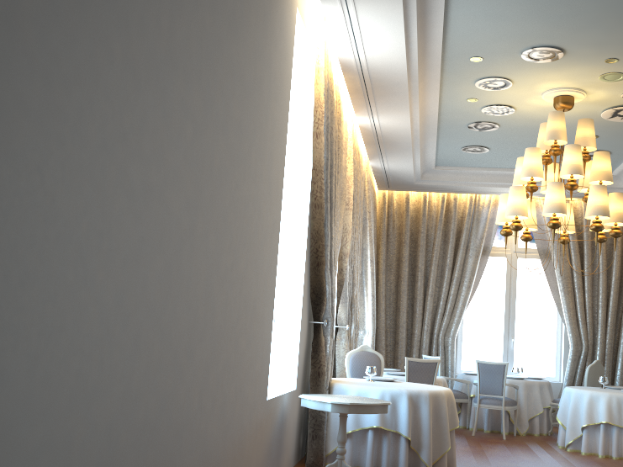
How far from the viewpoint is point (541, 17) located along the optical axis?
6.81m

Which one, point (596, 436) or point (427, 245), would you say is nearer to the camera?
point (596, 436)

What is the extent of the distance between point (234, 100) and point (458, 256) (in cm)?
952

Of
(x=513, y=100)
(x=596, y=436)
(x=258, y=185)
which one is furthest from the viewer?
(x=596, y=436)

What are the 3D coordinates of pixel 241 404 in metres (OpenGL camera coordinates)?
(-0.48, -1.17, -5.11)

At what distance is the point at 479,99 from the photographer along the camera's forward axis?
9205 mm

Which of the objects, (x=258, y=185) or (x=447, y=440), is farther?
(x=447, y=440)

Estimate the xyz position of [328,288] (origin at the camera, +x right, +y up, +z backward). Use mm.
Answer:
(175, -570, -7754)

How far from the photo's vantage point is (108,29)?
279cm

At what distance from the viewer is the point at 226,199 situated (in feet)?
14.7

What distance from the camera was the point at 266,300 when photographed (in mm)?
5751

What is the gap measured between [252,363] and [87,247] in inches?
112

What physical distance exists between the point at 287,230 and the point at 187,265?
3.71 meters

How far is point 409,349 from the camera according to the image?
13595 mm

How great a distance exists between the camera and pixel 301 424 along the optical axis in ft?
25.3

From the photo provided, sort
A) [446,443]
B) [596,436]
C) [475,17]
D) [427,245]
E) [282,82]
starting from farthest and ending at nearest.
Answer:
[427,245], [596,436], [446,443], [475,17], [282,82]

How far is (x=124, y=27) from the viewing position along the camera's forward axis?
2931 mm

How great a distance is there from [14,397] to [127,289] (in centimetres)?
87

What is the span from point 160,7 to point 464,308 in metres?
10.8

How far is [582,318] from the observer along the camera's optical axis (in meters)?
12.9

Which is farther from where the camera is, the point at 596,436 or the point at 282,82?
the point at 596,436

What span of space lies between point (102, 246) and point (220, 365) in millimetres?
1881

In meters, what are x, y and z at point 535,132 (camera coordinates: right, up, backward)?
(3.13, 1.41, -10.41)
